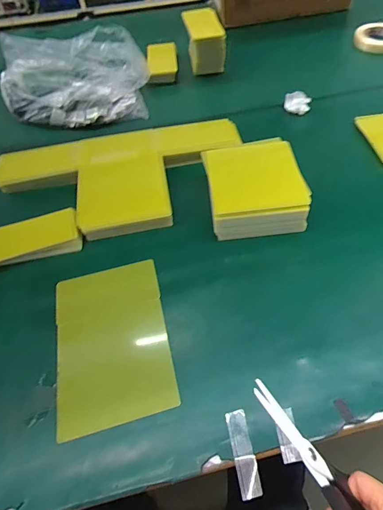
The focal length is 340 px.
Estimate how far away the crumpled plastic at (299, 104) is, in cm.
72.2
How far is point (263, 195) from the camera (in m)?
0.511
